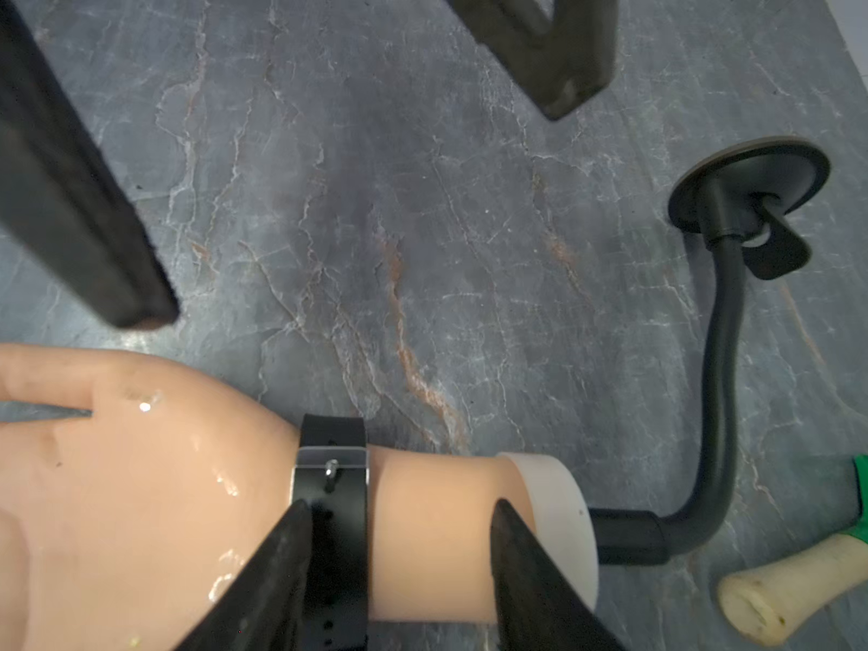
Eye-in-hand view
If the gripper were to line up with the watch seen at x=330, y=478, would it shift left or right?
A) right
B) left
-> B
